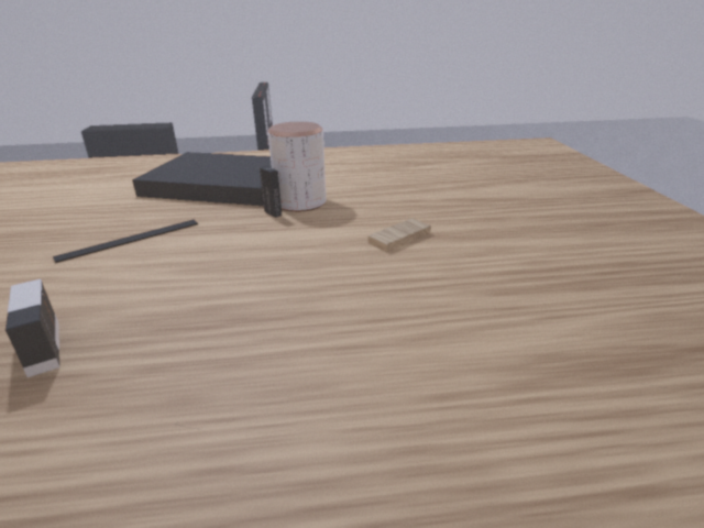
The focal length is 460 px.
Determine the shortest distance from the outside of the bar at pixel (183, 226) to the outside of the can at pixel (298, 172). 4in
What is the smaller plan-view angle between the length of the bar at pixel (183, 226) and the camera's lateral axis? 37 deg
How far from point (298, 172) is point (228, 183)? 5in
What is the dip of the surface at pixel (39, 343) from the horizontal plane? 90 deg
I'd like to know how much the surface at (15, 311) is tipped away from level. 0 deg
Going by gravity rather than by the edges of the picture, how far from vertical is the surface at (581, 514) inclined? 90 deg
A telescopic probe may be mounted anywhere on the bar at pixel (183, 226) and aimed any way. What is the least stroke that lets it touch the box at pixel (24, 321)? 5in
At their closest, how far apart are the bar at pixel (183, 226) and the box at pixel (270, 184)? 4in
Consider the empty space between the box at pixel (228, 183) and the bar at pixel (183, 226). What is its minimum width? 3in
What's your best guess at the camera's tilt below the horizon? 29 deg
